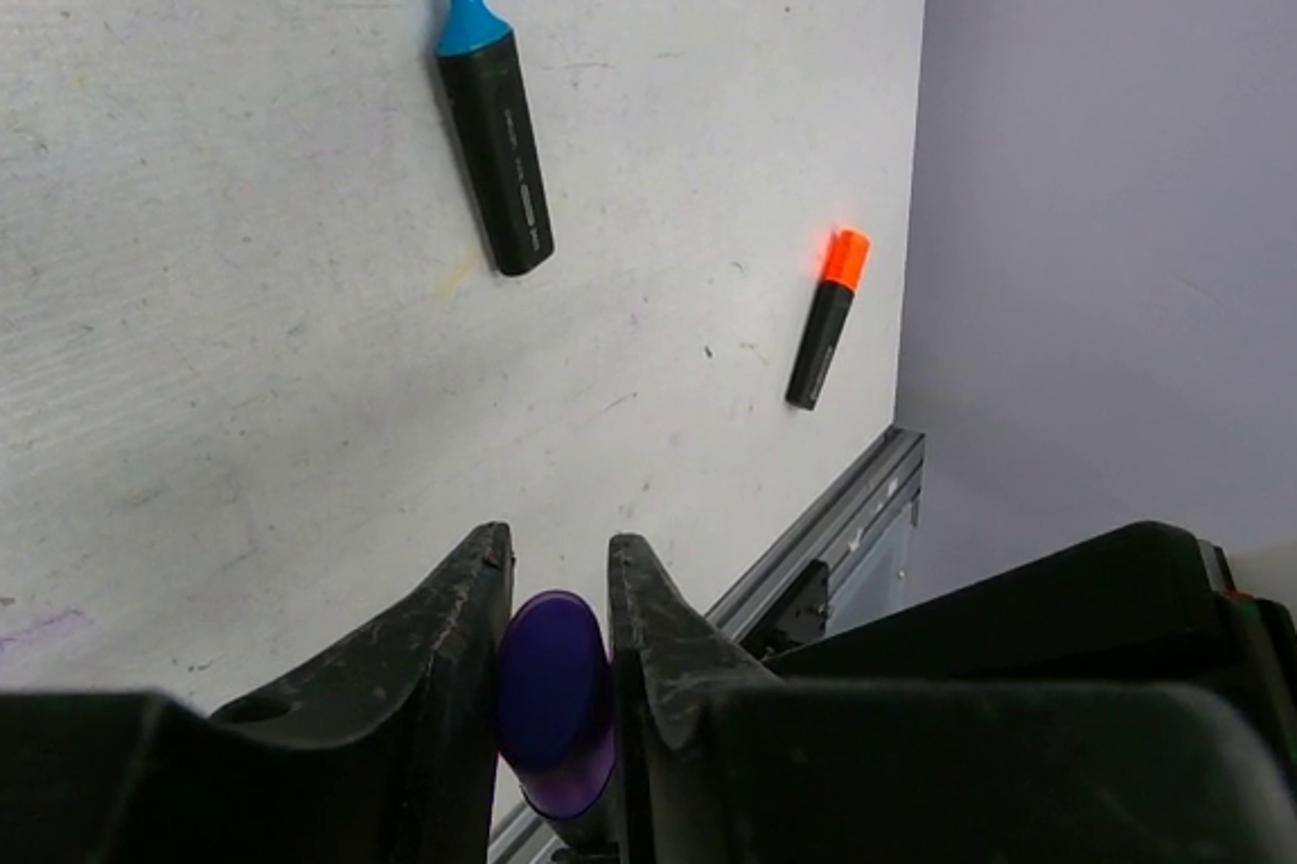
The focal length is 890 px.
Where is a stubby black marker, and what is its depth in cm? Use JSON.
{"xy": [477, 53], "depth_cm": 25.3}
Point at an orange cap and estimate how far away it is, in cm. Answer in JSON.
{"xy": [846, 256], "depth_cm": 51.1}
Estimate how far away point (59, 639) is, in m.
0.210
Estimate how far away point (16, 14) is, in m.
0.175
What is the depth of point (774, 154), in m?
0.440
